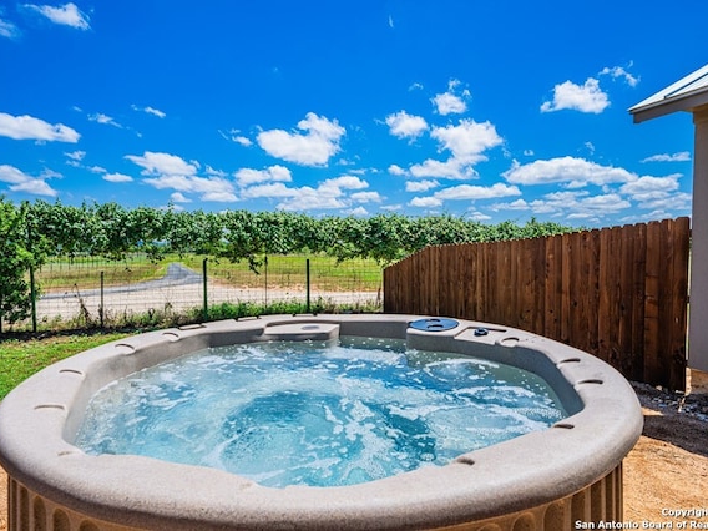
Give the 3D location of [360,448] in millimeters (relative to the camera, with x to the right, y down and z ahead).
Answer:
(43, 1196, 2929)

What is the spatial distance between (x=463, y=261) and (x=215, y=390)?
14.4 ft

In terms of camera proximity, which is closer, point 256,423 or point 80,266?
point 256,423

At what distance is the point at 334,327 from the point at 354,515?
427cm

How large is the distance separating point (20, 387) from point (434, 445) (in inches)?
104

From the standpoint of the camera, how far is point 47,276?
8.47 metres

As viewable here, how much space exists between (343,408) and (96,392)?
1.99m

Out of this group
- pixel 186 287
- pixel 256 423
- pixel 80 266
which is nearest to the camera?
pixel 256 423

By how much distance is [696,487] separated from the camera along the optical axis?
2.73 m

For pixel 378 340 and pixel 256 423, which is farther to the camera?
pixel 378 340

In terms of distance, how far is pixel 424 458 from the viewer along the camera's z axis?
9.14ft

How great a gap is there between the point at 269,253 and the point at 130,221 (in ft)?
9.23

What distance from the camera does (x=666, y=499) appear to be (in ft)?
8.58

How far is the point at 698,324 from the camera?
172 inches

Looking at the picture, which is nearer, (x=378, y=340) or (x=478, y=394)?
(x=478, y=394)

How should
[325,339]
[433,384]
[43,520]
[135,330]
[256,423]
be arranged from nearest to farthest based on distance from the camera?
1. [43,520]
2. [256,423]
3. [433,384]
4. [325,339]
5. [135,330]

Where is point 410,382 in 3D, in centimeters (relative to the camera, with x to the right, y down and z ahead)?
(55, 113, 434)

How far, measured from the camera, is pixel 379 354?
17.4 feet

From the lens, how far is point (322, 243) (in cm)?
1032

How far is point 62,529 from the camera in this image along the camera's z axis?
63.4 inches

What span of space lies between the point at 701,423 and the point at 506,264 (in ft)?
9.64

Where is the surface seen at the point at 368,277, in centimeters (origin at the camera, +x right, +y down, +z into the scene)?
(41, 35, 1311)

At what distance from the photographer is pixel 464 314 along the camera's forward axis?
23.2 feet
